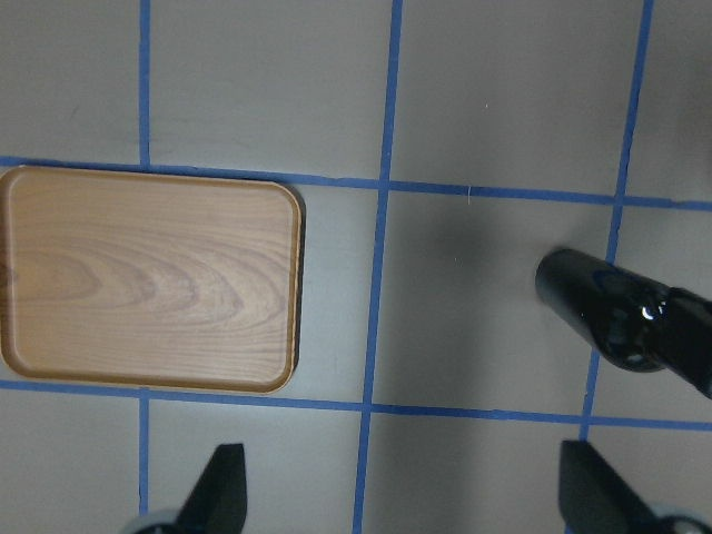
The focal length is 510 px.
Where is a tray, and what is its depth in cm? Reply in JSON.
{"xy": [145, 278], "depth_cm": 53.5}
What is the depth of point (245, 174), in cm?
52.1
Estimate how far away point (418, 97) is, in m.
0.510
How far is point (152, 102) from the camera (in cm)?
50.9
